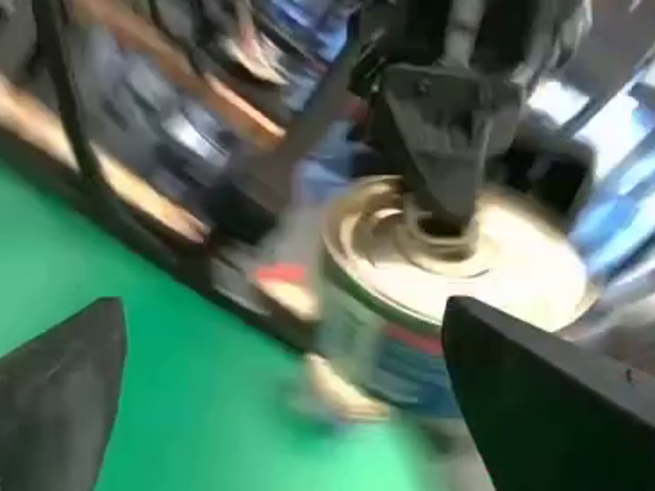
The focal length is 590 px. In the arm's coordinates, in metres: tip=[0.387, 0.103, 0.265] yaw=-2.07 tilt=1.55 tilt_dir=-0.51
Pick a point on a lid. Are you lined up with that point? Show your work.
Lid: at (514, 275)
Spot straight below the gripper: below the picture
Error right in the picture ≈ 0.091 m
Error up in the picture ≈ 0.088 m
Picture right, in the arm's axes = (cos(yaw), sin(yaw)) = (cos(-2.07), sin(-2.07)) = (-0.479, -0.878)
Picture up, in the arm's axes = (-sin(yaw), cos(yaw)) = (0.878, -0.479)
Move = error right * picture right + error up * picture up = 0.091 * (-0.479, -0.878) + 0.088 * (0.878, -0.479) = (0.034, -0.122) m
New position = tip + move = (0.387, 0.103) + (0.034, -0.122) = (0.421, -0.019) m
Length of the move = sqrt(0.034^2 + (-0.122)^2) = 0.127 m
Lined up (within 0.02 m)? 0.127 >= 0.02, so no
